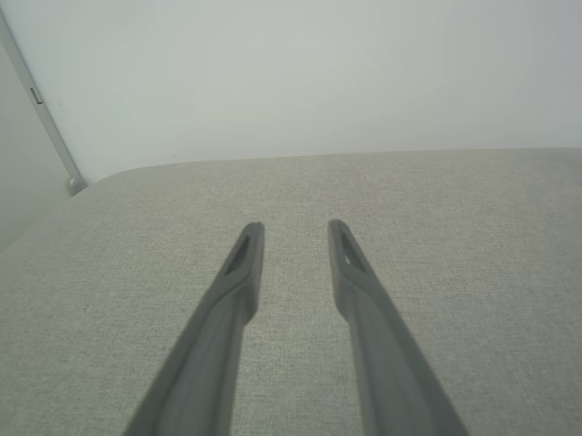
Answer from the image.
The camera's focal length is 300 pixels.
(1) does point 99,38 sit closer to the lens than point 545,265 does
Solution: No.
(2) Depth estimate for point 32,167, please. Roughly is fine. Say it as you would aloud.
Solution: Sixty-nine centimetres.
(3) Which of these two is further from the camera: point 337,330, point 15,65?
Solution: Point 15,65.
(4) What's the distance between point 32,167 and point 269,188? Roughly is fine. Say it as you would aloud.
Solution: Sixty-four centimetres.
